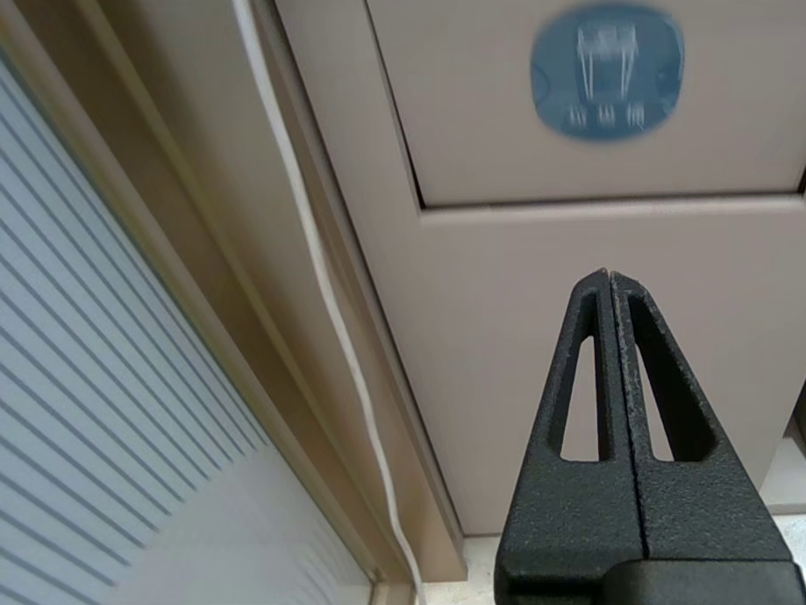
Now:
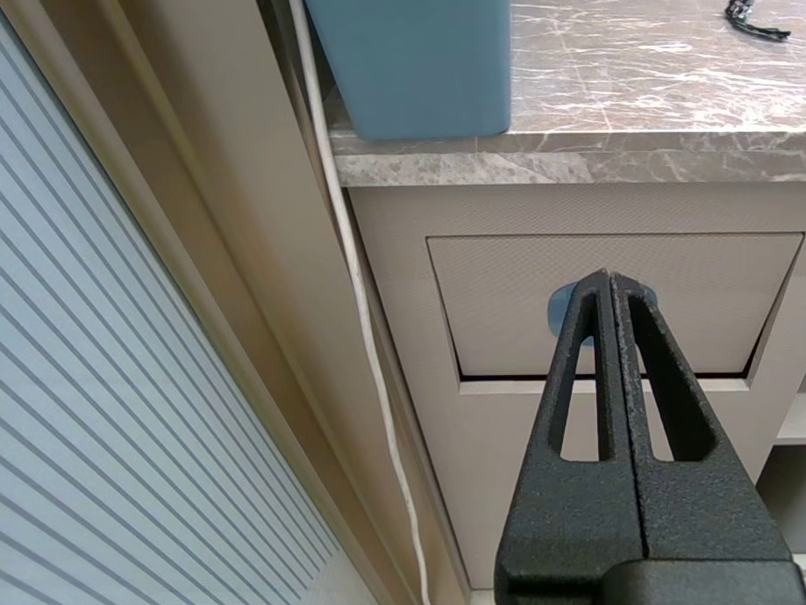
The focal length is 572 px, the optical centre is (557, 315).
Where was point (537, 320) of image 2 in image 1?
[517, 94]
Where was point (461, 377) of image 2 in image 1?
[422, 205]
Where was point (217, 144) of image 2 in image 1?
out of view
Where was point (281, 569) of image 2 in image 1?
[163, 445]
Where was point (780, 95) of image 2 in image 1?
out of view
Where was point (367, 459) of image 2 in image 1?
[299, 321]
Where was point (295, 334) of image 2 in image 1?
[147, 68]
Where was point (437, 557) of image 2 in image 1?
[413, 480]
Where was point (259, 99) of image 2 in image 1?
out of view
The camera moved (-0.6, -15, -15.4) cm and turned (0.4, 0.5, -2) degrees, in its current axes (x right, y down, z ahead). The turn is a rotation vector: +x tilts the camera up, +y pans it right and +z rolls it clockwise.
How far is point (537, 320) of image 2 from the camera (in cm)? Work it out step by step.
Same point in image 1: (517, 94)
Lens distortion: small
With the camera's turn undone = (517, 94) rotated by (-0.4, -0.5, 2) degrees = (520, 97)
Disparity in y = 97 - 320 = -223 px
Pixels from centre = 97 - 315 = -218 px
Depth = (focal length * move down - pixels from centre * move ahead) / disparity = (572 * (-15) - (-218) * (-15.4)) / (-223) = (-8580 - 3357.2) / (-223) = -11937.2 / (-223) = 53.5 cm
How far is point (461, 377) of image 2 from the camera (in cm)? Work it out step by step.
Same point in image 1: (422, 205)
Lens distortion: small
With the camera's turn undone = (422, 205) rotated by (-0.4, -0.5, 2) degrees = (421, 204)
Disparity in y = 204 - 377 = -173 px
Pixels from centre = 204 - 315 = -111 px
Depth = (focal length * move down - pixels from centre * move ahead) / disparity = (572 * (-15) - (-111) * (-15.4)) / (-173) = (-8580 - 1709.4) / (-173) = -10289.4 / (-173) = 59.5 cm
